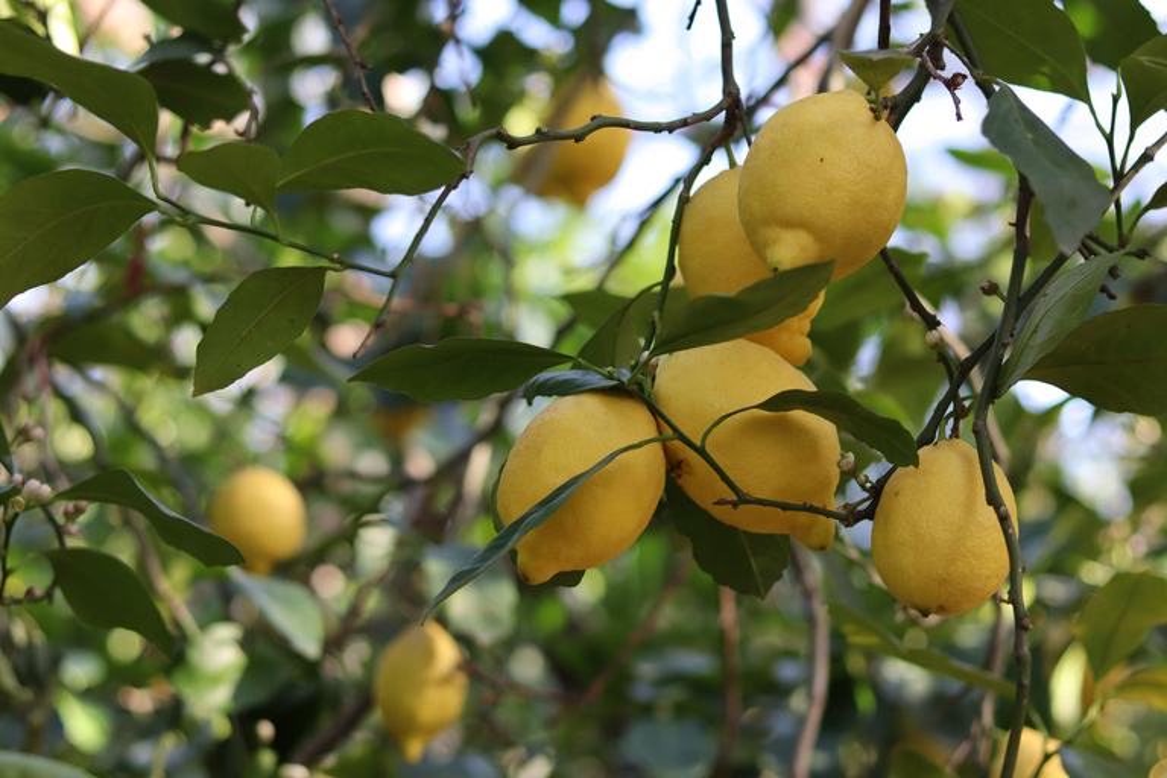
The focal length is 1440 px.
* **the green leaf located at (523, 526) depth estimate:** 19 inches
* **distance from camera to the spot at pixel (836, 173):** 20 inches
* **the ripe lemon located at (749, 438) → the green leaf located at (523, 526) length:** 4 inches
* **the ripe lemon located at (749, 438) depth from viewpoint:** 21 inches
* **the spot at pixel (880, 222) depth:** 20 inches
